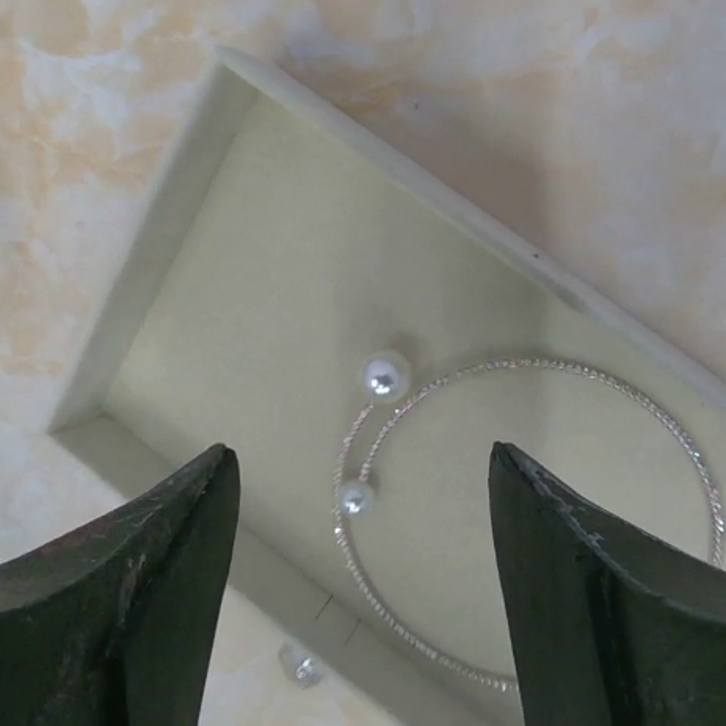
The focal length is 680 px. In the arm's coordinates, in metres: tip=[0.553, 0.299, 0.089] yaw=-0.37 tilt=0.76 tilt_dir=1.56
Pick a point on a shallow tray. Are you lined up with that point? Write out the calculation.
Shallow tray: at (250, 265)
Going straight down, the gripper lands at: (425, 404)
Offset right in the picture ~ -0.054 m
Offset up in the picture ~ 0.040 m
Picture right, in the arm's axes = (cos(yaw), sin(yaw)) = (cos(-0.37), sin(-0.37)) = (0.932, -0.362)
Picture up, in the arm's axes = (-sin(yaw), cos(yaw)) = (0.362, 0.932)
Move = offset right * picture right + offset up * picture up = -0.054 * (0.932, -0.362) + 0.040 * (0.362, 0.932) = (-0.036, 0.057) m
Target = tip + move = (0.553, 0.299) + (-0.036, 0.057) = (0.517, 0.356) m
Distance to move = sqrt((-0.036)**2 + 0.057**2) = 0.067 m
Lined up (within 0.02 m)? 0.067 >= 0.02, so no
